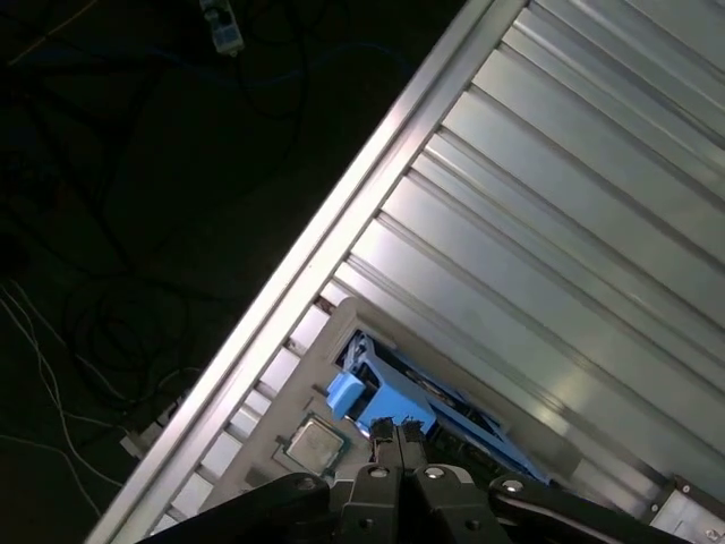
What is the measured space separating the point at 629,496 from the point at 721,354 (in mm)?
130

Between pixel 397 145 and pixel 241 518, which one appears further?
pixel 397 145

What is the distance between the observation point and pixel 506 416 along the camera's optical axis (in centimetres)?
33.6

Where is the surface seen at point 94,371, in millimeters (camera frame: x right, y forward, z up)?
(-706, 1172, -246)

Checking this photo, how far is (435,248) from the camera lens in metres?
0.340

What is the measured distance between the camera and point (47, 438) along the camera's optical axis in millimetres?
1182

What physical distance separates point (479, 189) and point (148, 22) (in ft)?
3.874

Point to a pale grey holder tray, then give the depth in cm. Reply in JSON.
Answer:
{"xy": [297, 375], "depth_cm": 33.3}

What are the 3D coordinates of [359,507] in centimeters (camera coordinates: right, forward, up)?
(-0.1, 9.4, -4.8)

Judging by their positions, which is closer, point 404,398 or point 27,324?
point 404,398

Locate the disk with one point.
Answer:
[436,401]

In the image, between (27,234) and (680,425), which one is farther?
(27,234)

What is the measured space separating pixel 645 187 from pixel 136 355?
1191 millimetres

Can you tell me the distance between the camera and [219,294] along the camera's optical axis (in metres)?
1.165

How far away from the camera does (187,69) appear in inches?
45.46

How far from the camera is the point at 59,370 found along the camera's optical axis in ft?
3.851

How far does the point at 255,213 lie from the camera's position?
1.163m

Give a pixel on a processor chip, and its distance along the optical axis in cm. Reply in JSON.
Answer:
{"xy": [315, 445], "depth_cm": 32.0}

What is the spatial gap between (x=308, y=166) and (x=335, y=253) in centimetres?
87.8

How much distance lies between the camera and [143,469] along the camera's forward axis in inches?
13.33
